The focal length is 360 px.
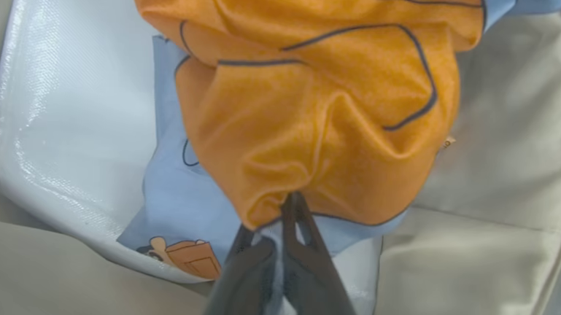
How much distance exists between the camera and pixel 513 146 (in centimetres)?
14.8

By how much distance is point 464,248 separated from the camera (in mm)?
159

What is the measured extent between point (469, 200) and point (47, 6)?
25.3 centimetres

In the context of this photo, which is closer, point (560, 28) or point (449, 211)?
point (560, 28)

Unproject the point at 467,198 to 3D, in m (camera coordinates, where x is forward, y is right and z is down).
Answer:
(0.165, 0.088, 0.020)

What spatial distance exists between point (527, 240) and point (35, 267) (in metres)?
0.215

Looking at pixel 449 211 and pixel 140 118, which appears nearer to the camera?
pixel 449 211

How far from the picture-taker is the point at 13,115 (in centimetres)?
21.0

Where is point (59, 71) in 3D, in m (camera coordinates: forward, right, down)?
(0.216, -0.132, -0.051)

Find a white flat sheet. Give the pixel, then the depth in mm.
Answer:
(66, 125), 220 mm

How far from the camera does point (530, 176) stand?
141mm

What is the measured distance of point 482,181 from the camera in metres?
0.160

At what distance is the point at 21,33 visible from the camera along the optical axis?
20.7 centimetres

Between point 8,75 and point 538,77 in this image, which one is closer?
point 538,77

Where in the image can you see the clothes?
(322, 88)

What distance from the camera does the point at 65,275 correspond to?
0.174m

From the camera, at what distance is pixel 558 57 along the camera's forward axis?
5.22 inches
